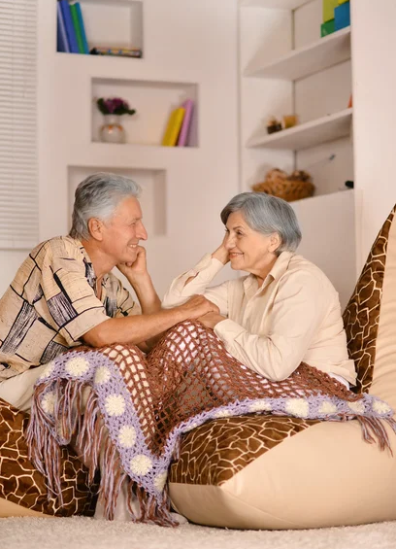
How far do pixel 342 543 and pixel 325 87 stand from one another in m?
3.22

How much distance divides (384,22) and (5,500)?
281 cm

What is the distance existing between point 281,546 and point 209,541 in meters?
0.17

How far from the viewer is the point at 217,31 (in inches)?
192

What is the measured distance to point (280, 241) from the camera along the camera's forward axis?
2.76 meters

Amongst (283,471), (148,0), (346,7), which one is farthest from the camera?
(148,0)

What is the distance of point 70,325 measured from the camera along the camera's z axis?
2.52m

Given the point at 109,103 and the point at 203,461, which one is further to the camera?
the point at 109,103

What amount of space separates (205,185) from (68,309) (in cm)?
242

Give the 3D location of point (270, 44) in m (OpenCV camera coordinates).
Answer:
(0.43, -1.36, 4.89)

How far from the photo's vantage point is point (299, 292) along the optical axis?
2460 millimetres

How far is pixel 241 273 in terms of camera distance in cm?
473

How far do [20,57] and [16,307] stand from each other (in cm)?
232

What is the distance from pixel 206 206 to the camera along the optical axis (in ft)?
15.8

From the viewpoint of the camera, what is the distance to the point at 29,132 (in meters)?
4.56

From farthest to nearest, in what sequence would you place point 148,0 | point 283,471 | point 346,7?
point 148,0
point 346,7
point 283,471

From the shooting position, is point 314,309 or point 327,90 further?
point 327,90

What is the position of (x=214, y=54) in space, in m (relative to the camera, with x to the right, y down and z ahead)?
(0.10, -1.29, 4.86)

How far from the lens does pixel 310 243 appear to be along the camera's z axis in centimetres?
422

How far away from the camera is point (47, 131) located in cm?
458

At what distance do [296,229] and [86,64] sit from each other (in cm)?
235

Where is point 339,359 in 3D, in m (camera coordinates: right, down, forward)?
(0.44, 0.26, 2.55)
